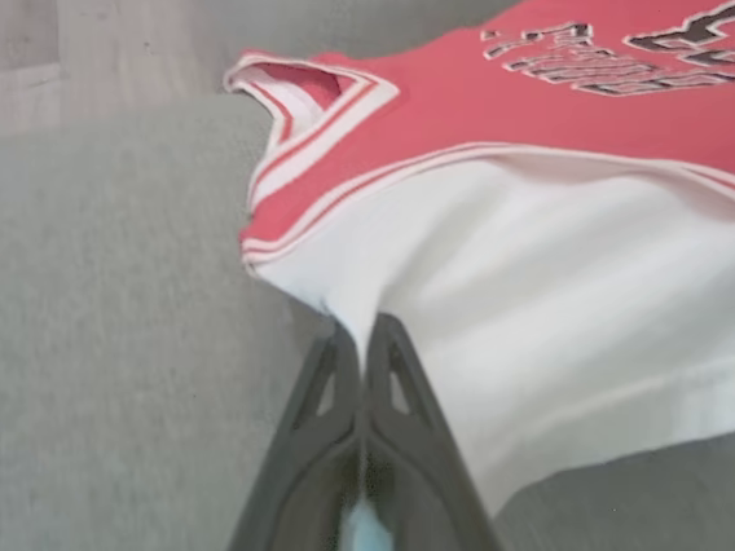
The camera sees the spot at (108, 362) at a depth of 19.7 cm.
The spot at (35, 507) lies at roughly 16.6 cm from the camera.
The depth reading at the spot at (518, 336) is 13.8 cm.
